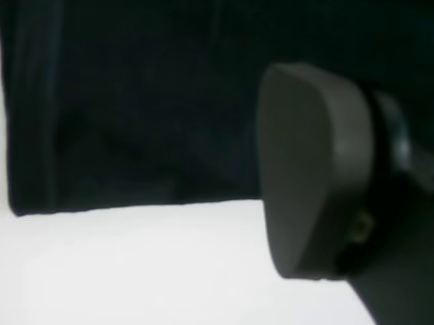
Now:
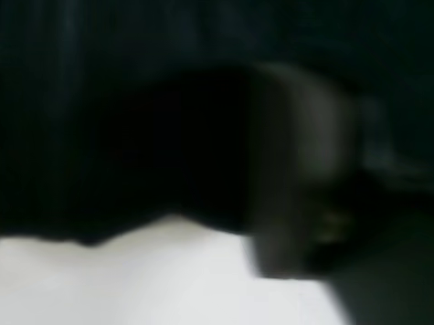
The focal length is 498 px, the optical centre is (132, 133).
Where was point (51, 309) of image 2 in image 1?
[92, 276]
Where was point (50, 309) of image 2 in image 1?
[92, 276]
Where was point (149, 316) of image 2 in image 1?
[152, 276]
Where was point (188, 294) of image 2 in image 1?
[175, 261]
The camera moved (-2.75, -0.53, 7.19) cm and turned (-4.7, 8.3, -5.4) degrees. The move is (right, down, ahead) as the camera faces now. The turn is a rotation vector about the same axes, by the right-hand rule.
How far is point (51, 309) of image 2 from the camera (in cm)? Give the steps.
Same point in image 1: (92, 276)
Lens distortion: small
Without the rotation = (92, 276) rotated by (4.7, -8.3, 5.4) degrees = (8, 228)
Disparity in y = 228 - 309 = -81 px
Pixels from centre = 228 - 133 = 95 px
Depth = (focal length * move down - pixels from centre * move ahead) / disparity = (498 * (-0.53) - 95 * 7.19) / (-81) = (-263.94 - 683.05) / (-81) = -946.99 / (-81) = 11.7 cm
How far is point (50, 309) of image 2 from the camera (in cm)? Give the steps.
Same point in image 1: (92, 276)
Lens distortion: small
Without the rotation = (92, 276) rotated by (4.7, -8.3, 5.4) degrees = (8, 228)
Disparity in y = 228 - 309 = -81 px
Pixels from centre = 228 - 133 = 95 px
Depth = (focal length * move down - pixels from centre * move ahead) / disparity = (498 * (-0.53) - 95 * 7.19) / (-81) = (-263.94 - 683.05) / (-81) = -946.99 / (-81) = 11.7 cm
